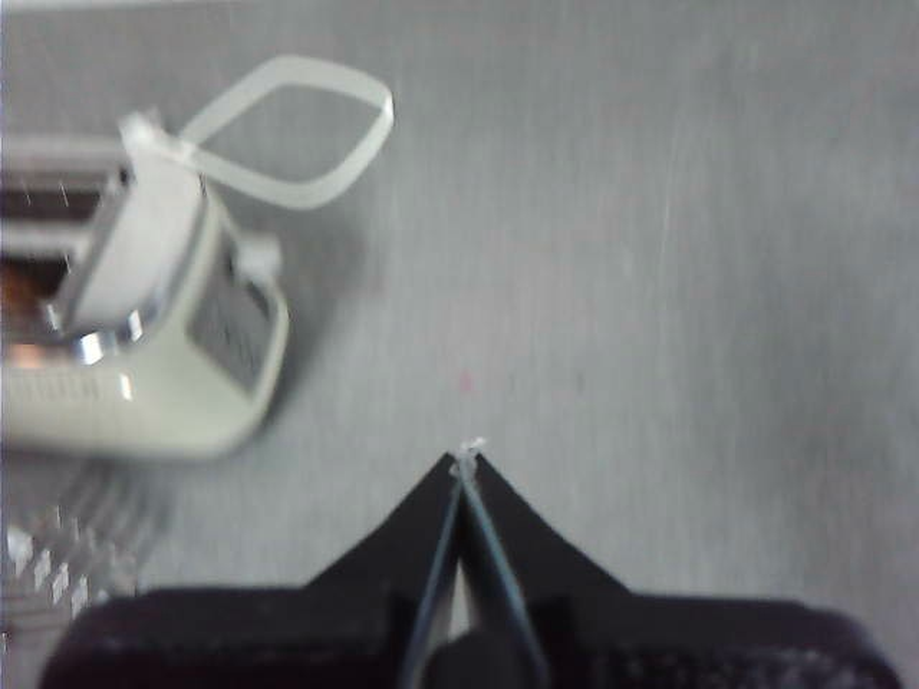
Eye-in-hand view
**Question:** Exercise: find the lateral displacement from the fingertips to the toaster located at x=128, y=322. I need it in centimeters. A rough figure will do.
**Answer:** 18 to the left

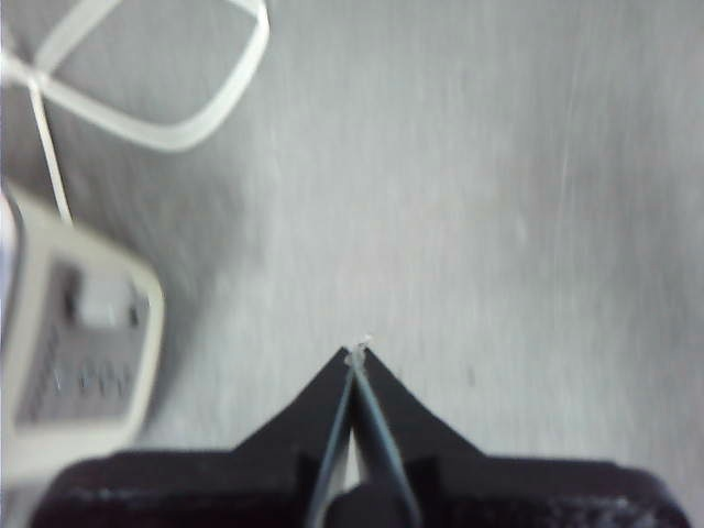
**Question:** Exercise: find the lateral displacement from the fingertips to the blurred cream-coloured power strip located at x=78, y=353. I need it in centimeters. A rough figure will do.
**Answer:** 15 to the left

